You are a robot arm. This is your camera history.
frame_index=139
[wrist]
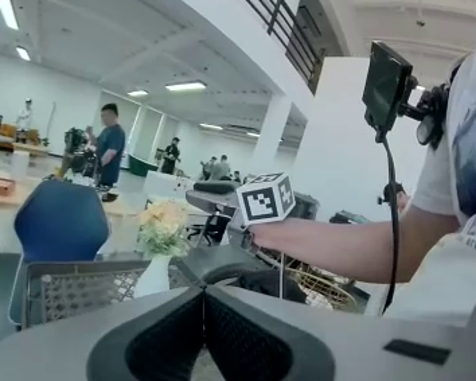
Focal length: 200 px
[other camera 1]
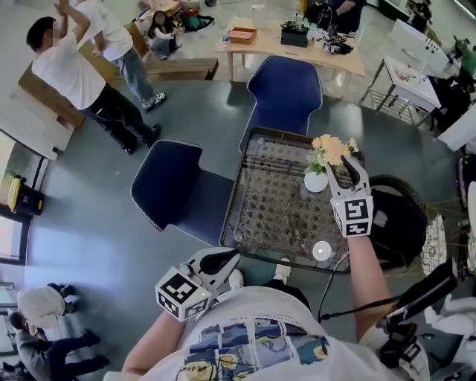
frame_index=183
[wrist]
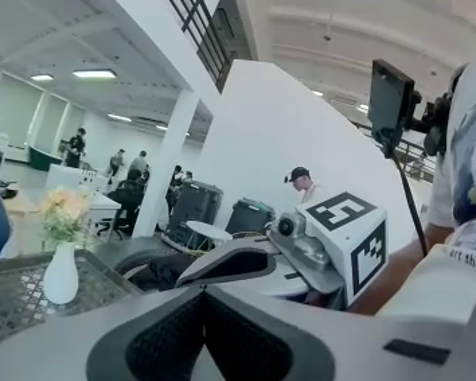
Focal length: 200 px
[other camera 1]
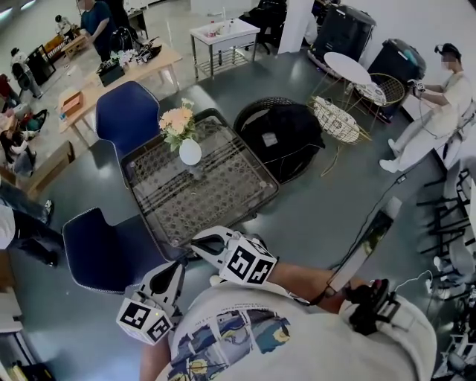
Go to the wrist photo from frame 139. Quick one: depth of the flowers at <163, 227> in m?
0.48 metres.

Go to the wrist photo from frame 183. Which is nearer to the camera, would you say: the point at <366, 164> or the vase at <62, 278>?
The vase at <62, 278>.

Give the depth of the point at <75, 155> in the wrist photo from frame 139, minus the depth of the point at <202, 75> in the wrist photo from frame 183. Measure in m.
-1.33 metres.

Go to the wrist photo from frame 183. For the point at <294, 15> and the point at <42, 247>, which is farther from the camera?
The point at <294, 15>.

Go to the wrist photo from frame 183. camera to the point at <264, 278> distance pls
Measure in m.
0.16 metres.

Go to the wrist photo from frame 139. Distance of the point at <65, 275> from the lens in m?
0.49 metres.

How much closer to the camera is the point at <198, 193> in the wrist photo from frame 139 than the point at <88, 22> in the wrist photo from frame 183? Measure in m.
1.23 metres.

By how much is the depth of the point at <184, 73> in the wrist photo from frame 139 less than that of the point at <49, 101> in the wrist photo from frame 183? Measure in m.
0.62 metres.

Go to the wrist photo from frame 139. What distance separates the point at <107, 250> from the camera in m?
2.14 metres.

